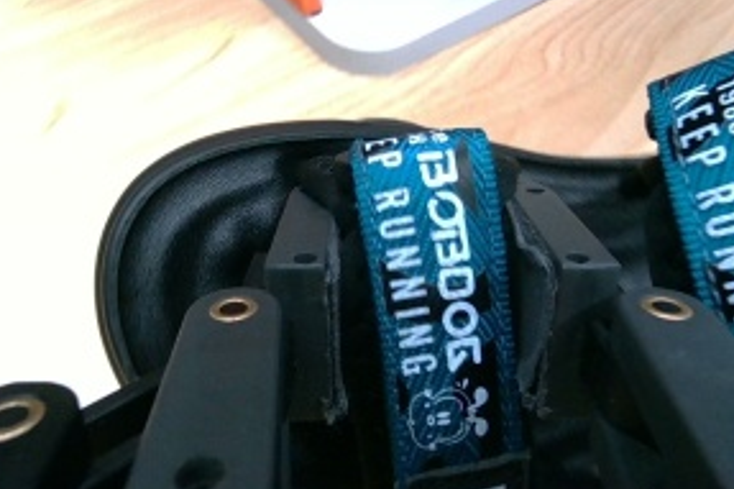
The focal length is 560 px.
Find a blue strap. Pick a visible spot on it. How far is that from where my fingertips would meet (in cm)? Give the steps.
Where the fingertips would meet: at (403, 211), depth: about 10.8 cm
Blue strap: at (428, 203), depth: about 9.4 cm
Forward = object depth - fingertip depth = 9.4 - 10.8 = -1.4 cm
Right of the fingertips: about 0.4 cm
Down from the fingertips: about -0.1 cm
Straight-line distance = sqrt(forward^2 + right^2 + down^2) = sqrt((-1.4)^2 + 0.4^2 + (-0.1)^2) = 1.5 cm
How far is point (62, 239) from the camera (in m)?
0.162
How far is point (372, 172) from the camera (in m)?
0.096
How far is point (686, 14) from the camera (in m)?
0.244
